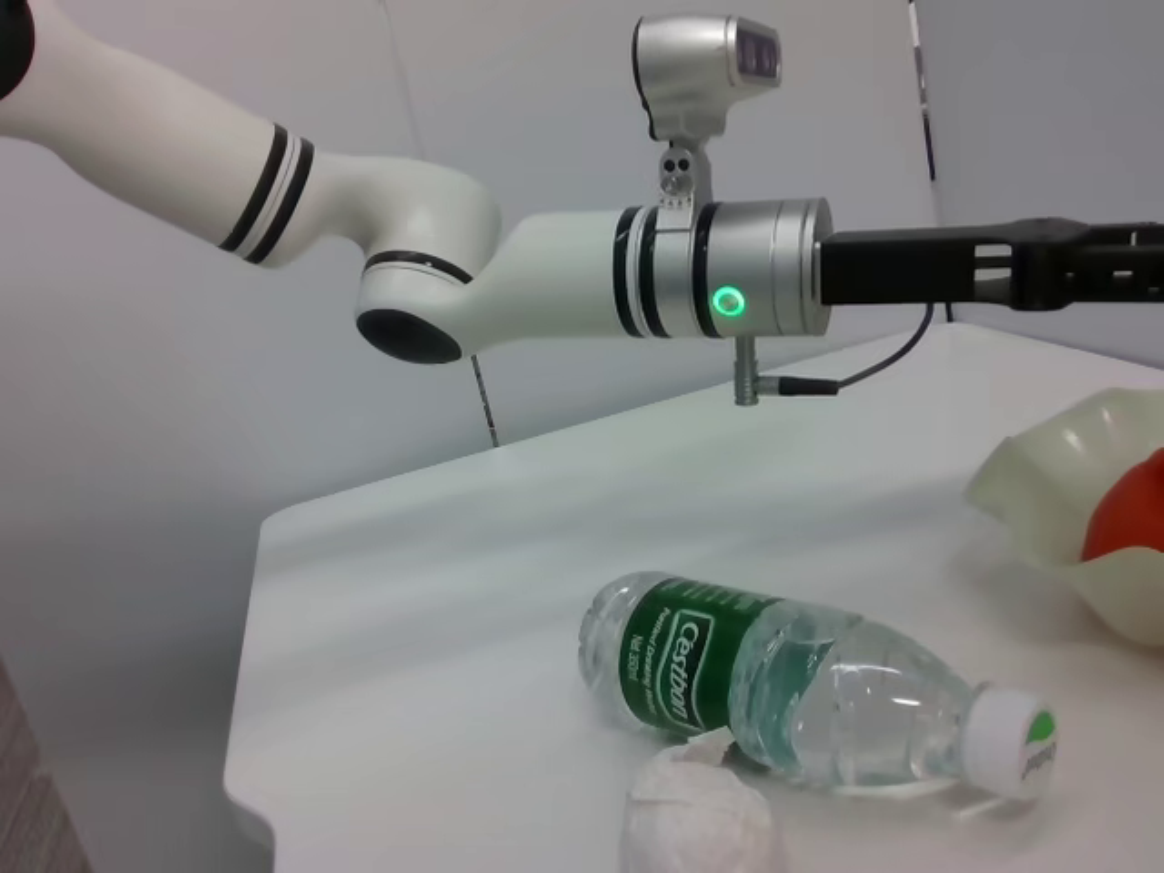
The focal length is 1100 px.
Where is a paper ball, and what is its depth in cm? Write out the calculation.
Location: (695, 821)
Edge pixels: (626, 801), (766, 801)
Apparent span = 766 - 626 = 140 px
Real span ≈ 4.2 cm
Distance from the camera = focal length × real span / apparent span = 1100 × 4.2 / 140 = 33.0 cm
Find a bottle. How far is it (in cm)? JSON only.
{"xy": [801, 682], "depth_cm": 37.1}
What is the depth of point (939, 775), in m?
0.356
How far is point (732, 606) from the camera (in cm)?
40.6
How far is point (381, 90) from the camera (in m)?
0.817
